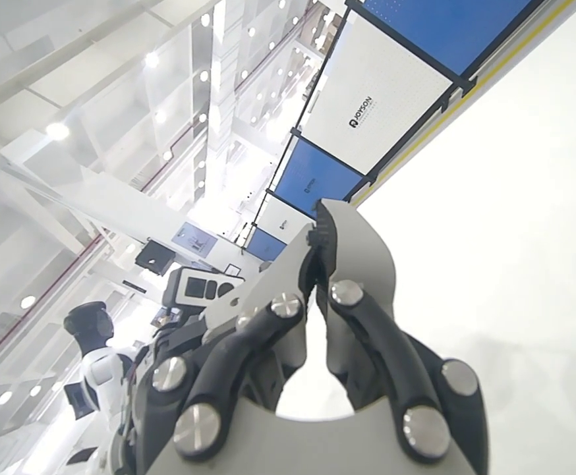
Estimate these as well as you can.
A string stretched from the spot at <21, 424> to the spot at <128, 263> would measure 14 ft.
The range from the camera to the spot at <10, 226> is 20 ft.
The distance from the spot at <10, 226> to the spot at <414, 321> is 25 ft.
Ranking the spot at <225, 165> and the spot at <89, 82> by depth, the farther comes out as the spot at <225, 165>.
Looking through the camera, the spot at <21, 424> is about 24 ft away.
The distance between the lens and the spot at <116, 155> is 23 ft.
